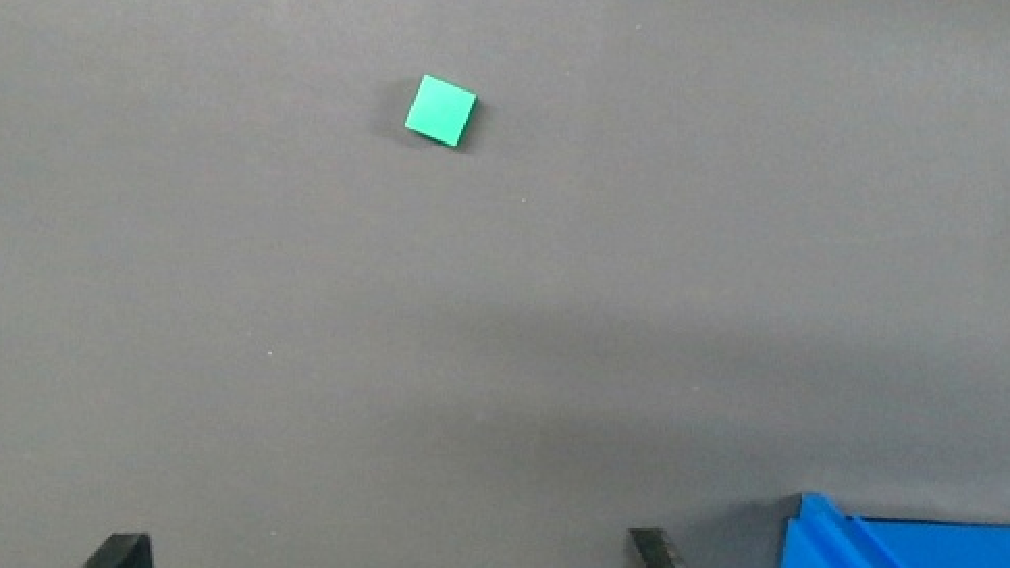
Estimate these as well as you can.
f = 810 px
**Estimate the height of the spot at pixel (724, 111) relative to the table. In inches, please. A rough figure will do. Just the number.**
0

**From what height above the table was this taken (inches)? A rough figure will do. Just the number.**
22

